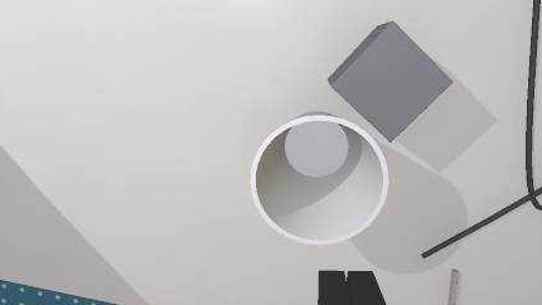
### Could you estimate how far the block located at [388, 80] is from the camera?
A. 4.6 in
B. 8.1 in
B

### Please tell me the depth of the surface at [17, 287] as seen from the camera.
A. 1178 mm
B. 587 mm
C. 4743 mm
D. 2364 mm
A

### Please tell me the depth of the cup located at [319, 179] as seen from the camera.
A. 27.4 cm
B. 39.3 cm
A

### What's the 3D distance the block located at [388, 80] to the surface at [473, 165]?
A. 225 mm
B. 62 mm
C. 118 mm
C

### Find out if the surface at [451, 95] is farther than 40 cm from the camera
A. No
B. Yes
A

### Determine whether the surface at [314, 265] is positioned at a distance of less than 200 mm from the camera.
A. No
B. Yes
A

